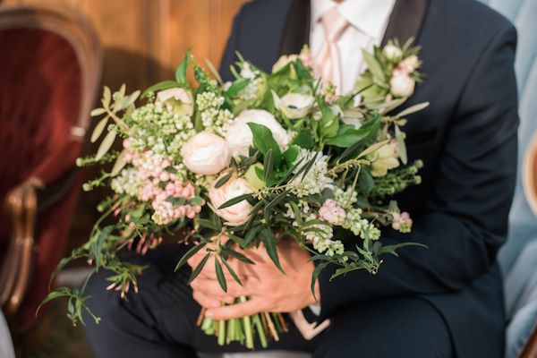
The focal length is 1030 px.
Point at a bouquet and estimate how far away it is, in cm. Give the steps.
Position in the image: (251, 173)
Edge pixels: (60, 264), (425, 106)
Span in the image = √((425 − 60)² + (264 − 106)²) = 398 px
Real span ≈ 44.7 cm
Depth = focal length × real span / span in the image = 1030 × 44.7 / 398 = 115.7 cm
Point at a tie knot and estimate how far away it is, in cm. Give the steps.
Position in the image: (334, 24)
Edge pixels: (333, 7), (336, 41)
Span in the image = √((336 − 333)² + (41 − 7)²) = 34 px
Real span ≈ 4.8 cm
Depth = focal length × real span / span in the image = 1030 × 4.8 / 34 = 145.4 cm
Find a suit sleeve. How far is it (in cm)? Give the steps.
Position in the image: (454, 194)
Edge pixels: (322, 318), (515, 33)
Span in the image = √((515 − 322)² + (318 − 33)²) = 344 px
Real span ≈ 43.8 cm
Depth = focal length × real span / span in the image = 1030 × 43.8 / 344 = 131.1 cm
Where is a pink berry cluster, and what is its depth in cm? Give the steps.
Position in the image: (162, 186)
Edge pixels: (126, 140), (188, 217)
Span in the image = √((188 − 126)² + (217 − 140)²) = 99 px
Real span ≈ 11.0 cm
Depth = focal length × real span / span in the image = 1030 × 11.0 / 99 = 114.4 cm
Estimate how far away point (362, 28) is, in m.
1.426
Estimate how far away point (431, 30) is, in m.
1.357
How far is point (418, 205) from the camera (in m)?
1.376
